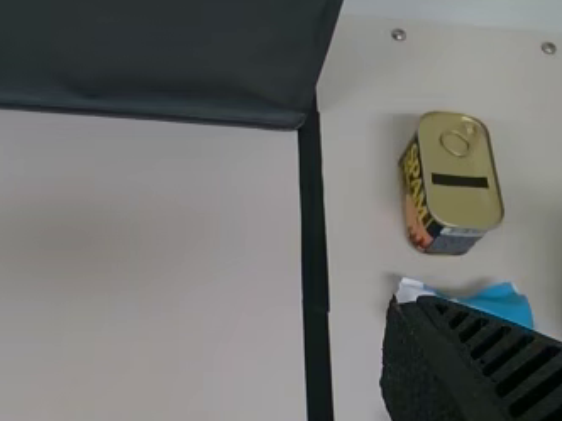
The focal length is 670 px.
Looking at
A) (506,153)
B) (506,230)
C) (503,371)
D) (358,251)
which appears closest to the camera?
(503,371)

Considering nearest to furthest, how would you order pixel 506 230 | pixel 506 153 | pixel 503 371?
pixel 503 371
pixel 506 230
pixel 506 153

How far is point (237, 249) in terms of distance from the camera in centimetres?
48.7

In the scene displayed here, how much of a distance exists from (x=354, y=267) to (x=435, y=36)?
25.1 cm

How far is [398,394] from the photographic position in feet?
0.354

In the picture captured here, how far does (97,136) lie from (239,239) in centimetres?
14.0

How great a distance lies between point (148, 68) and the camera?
1.622 ft

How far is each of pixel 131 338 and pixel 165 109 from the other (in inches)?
7.41

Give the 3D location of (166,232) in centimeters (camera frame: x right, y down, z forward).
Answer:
(-8.4, 1.6, 48.3)

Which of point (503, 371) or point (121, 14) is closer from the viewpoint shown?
point (503, 371)

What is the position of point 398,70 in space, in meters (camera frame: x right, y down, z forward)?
(0.099, -0.119, 0.601)

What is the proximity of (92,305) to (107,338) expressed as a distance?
27 millimetres

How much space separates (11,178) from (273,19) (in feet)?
0.729

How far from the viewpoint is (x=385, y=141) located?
55.9 centimetres

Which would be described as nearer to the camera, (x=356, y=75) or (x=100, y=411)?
(x=100, y=411)

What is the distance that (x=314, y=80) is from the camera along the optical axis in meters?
0.512

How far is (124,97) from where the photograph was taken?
521 millimetres

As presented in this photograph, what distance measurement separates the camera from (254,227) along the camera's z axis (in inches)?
19.64

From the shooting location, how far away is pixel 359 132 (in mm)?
559

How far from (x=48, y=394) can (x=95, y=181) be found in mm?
165

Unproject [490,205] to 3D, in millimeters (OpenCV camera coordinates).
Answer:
(145, -2, 487)

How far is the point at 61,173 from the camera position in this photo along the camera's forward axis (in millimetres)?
493

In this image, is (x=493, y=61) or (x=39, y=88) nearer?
(x=39, y=88)
